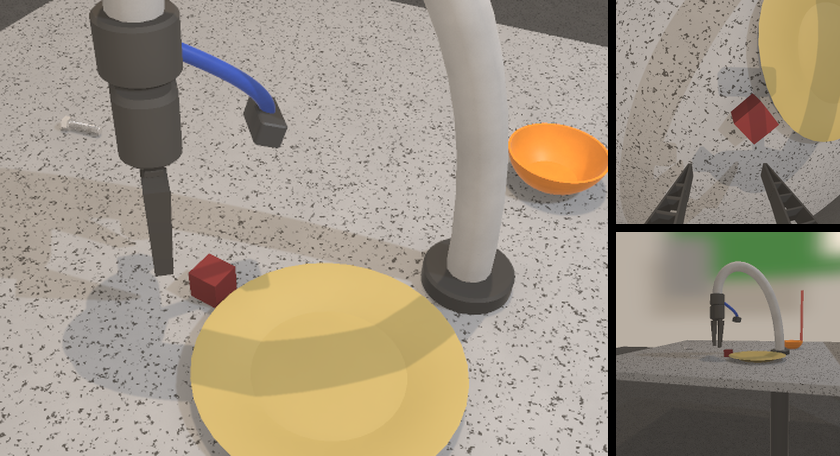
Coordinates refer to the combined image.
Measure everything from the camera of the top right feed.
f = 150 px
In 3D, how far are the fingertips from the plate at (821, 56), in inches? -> 6.6
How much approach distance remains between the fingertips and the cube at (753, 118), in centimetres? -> 1.2
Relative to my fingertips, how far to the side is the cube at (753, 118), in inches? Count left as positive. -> -0.9
